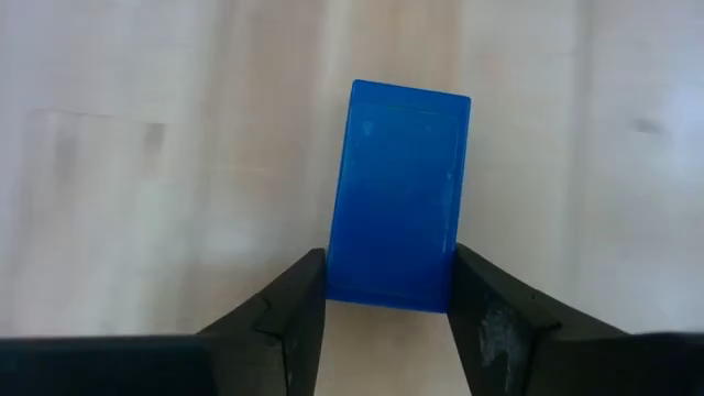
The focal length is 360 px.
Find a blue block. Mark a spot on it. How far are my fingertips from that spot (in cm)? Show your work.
Where the fingertips would meet: pixel (387, 264), depth ≈ 11.0 cm
Blue block: pixel (402, 168), depth ≈ 10.1 cm
Ahead = object depth - fingertip depth = 10.1 - 11.0 = -0.9 cm
Right of the fingertips ≈ 0.3 cm
Down from the fingertips ≈ -2.8 cm
Distance = √(ahead² + right² + down²) = √((-0.9)² + 0.3² + (-2.8)²) = 3.0 cm
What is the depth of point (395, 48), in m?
0.123
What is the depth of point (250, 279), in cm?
11.2
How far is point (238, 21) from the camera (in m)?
0.119
